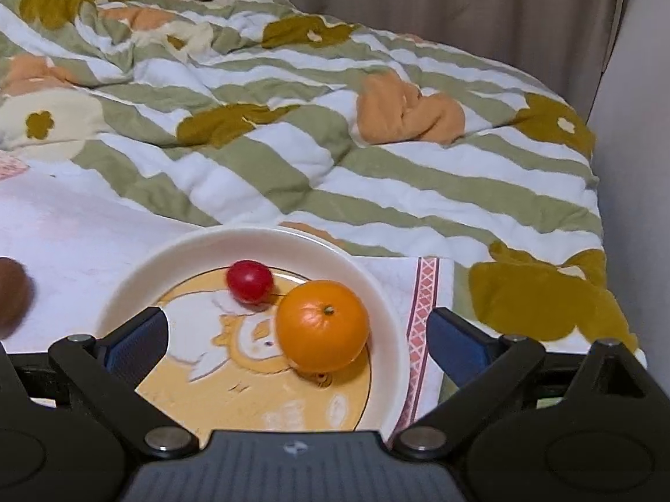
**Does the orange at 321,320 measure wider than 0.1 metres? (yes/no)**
no

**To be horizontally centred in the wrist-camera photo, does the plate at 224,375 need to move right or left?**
right

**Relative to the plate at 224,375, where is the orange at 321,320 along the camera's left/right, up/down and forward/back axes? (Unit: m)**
right: 0.061 metres, up: 0.043 metres, back: 0.018 metres

